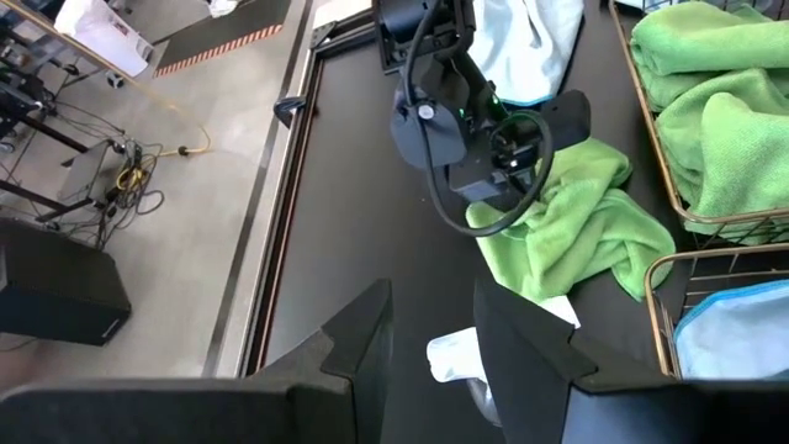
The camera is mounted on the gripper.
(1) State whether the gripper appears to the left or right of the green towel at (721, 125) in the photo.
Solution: left
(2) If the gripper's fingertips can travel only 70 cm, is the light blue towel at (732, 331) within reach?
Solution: yes
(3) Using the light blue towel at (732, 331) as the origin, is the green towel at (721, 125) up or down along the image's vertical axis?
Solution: up
